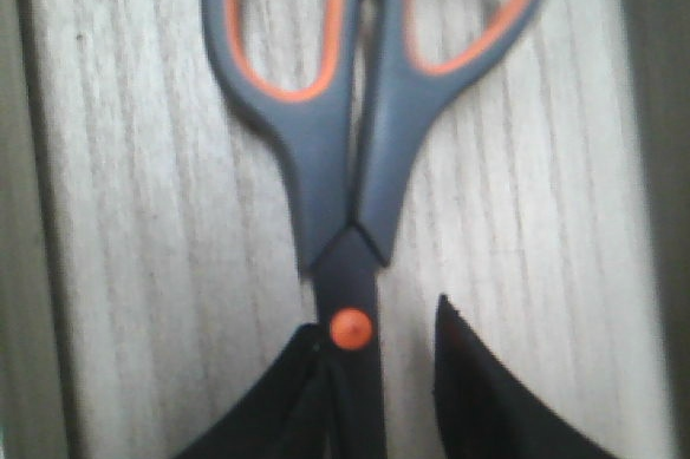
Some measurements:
Prompt: Compute the distance along the gripper's forward axis from the finger tips to the scissors at x=319, y=155. [centimeters] No need to be exact.
Response: 4

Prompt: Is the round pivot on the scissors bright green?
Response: No, the round pivot on the scissors is orange.

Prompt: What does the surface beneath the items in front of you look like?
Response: It is a pale greyish surface with darker lines running along it, like wood grain.

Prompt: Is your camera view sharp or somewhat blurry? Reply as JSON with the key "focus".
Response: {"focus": "somewhat blurry"}

Prompt: Is the gripper lined up with the scissors at x=319, y=155 to within 2 cm?
Response: no

